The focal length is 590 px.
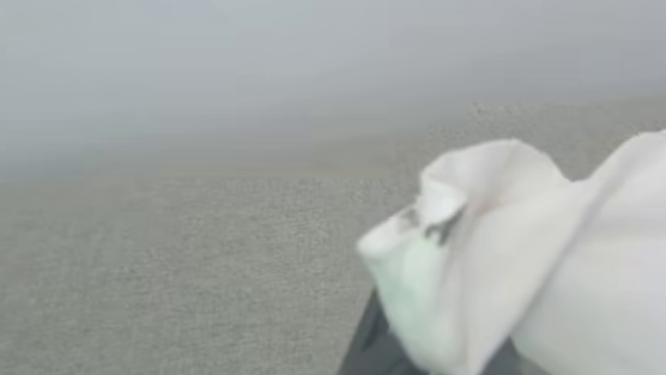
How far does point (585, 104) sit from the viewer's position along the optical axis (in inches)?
14.71

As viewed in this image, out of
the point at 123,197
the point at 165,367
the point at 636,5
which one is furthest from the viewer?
the point at 636,5

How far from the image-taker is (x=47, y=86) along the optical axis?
1.674 feet

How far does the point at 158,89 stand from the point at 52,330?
260 mm

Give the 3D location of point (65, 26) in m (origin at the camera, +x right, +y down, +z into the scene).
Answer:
(-0.191, -0.116, 0.475)

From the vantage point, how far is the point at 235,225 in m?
0.33

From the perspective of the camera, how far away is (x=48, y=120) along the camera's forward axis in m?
0.53

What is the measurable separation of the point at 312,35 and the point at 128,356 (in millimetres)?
293

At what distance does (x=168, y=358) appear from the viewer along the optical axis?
0.27m

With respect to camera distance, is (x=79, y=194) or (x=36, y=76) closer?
(x=79, y=194)

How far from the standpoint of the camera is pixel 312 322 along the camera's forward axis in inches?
10.61

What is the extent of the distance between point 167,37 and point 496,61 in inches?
10.45

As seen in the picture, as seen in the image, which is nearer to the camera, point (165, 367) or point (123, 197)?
point (165, 367)

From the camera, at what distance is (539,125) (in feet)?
1.17

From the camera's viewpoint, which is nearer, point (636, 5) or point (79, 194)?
point (79, 194)

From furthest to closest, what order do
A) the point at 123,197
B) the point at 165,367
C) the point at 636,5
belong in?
the point at 636,5
the point at 123,197
the point at 165,367

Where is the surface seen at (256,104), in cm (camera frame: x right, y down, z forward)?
(-6.2, -7.0, 52.7)

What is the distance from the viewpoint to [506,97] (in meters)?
0.53

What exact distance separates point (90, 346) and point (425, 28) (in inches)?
13.17

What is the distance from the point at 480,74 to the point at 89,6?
30.6 centimetres

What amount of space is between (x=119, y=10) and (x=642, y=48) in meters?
0.43

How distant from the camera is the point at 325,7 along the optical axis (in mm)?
467

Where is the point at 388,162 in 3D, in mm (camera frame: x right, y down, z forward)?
(33, -15, 352)
